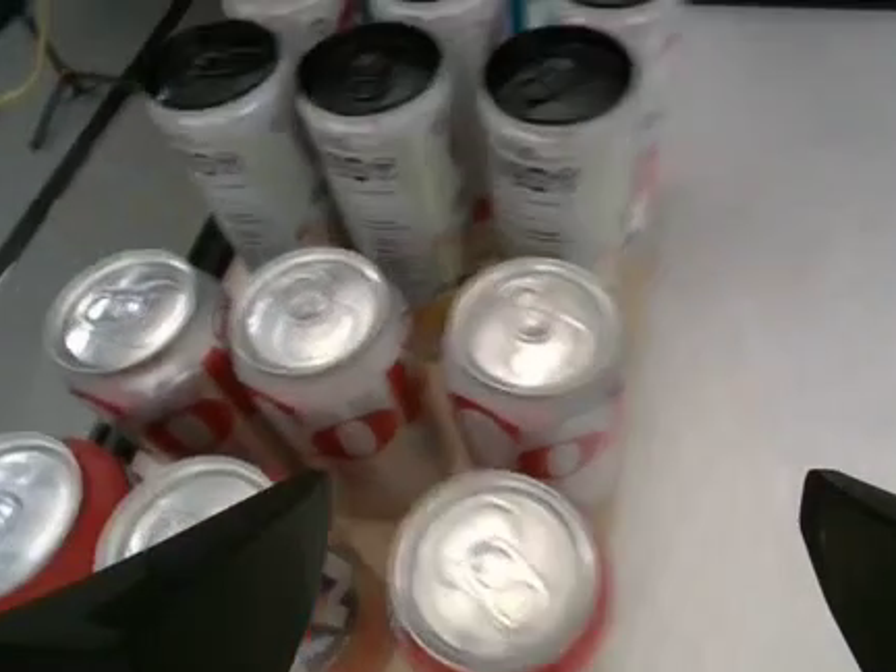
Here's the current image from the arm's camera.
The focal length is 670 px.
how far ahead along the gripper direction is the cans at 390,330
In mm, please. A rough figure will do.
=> 126 millimeters
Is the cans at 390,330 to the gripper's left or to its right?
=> Left
